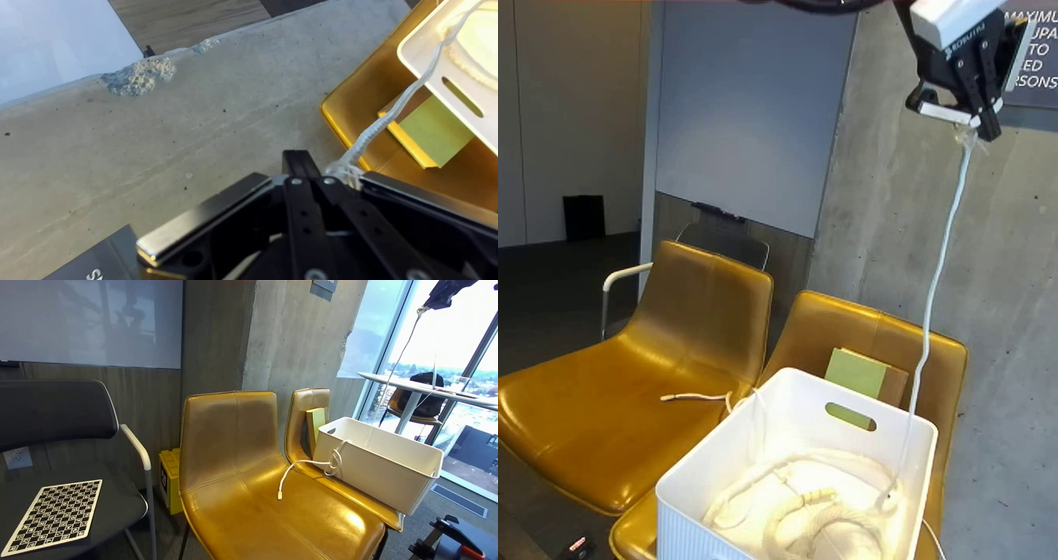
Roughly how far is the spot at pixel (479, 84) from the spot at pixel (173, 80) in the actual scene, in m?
0.635 meters
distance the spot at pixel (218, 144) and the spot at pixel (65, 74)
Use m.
0.907 meters
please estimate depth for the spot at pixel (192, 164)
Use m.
0.596 meters
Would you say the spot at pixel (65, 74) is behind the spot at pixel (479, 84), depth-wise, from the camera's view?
yes
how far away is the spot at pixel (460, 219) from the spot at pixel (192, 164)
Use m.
0.533 meters
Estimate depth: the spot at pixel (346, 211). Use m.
0.098 meters
